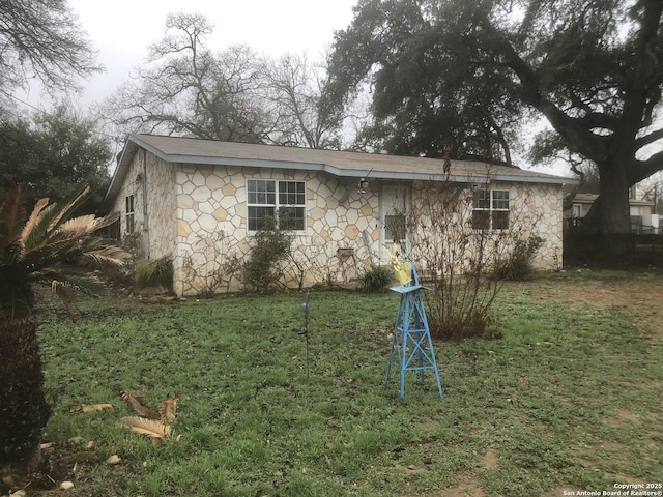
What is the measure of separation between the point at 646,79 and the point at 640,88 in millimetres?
592

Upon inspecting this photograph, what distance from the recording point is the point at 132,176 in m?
14.6

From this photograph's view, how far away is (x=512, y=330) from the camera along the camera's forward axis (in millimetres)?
6477

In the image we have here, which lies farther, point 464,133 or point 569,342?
point 464,133

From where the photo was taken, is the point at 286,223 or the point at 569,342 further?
the point at 286,223

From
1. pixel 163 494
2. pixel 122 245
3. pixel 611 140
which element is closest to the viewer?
pixel 163 494

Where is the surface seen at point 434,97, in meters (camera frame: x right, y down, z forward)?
(5.00, -7.31, 22.05)

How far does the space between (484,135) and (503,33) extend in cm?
532

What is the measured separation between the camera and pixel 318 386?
4457 millimetres

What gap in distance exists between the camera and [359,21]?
2342 centimetres

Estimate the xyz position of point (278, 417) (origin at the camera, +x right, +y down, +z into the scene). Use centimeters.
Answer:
(-44, 140, 375)

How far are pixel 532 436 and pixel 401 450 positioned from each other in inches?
40.5

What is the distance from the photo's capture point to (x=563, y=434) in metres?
3.45

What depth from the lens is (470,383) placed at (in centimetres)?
454

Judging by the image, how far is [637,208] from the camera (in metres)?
36.2

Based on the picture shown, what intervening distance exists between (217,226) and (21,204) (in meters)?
7.52

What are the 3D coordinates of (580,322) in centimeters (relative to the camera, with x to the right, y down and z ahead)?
(390, 116, 712)

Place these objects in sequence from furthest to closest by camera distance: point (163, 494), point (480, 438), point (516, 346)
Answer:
point (516, 346) > point (480, 438) > point (163, 494)

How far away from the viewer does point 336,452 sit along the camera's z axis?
3.20 m

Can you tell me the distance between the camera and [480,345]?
5797mm

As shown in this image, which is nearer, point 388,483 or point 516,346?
point 388,483

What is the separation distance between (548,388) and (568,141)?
17.3m

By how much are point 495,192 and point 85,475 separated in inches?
501
